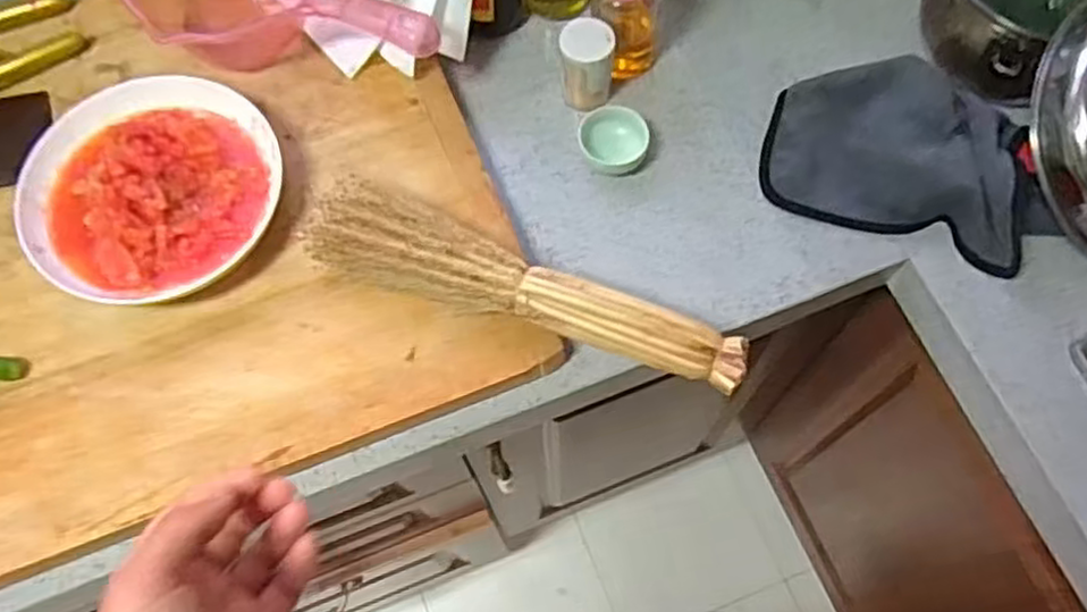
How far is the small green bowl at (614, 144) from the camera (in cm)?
71.3
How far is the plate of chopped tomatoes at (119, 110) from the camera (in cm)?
66.2
